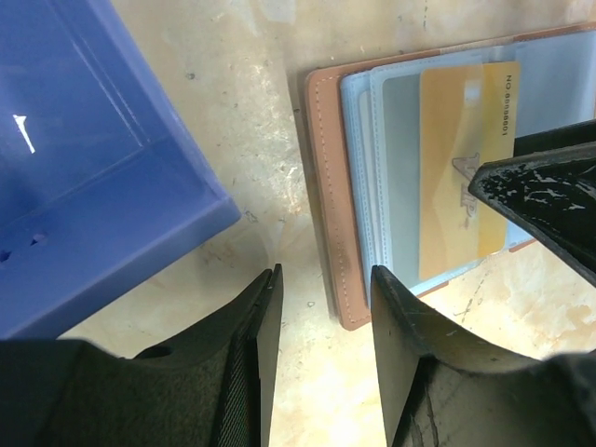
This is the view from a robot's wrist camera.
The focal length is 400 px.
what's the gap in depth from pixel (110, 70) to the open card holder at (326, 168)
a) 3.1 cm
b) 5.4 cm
a
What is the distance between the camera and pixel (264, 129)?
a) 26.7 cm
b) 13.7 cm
b
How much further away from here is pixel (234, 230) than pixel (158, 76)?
2.2 cm
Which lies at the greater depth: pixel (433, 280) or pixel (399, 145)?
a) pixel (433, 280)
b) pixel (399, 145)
a
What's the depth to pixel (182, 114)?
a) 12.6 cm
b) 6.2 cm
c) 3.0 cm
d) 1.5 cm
a
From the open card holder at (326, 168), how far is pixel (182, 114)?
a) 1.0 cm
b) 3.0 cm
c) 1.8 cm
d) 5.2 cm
d
